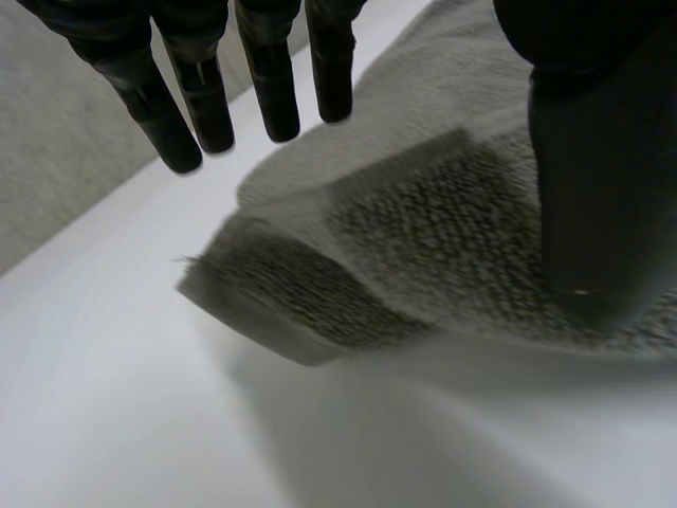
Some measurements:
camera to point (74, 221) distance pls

56 cm

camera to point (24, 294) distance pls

46 cm

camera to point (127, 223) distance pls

48 cm

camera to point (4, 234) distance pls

53 cm

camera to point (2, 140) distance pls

50 cm

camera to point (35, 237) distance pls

55 cm

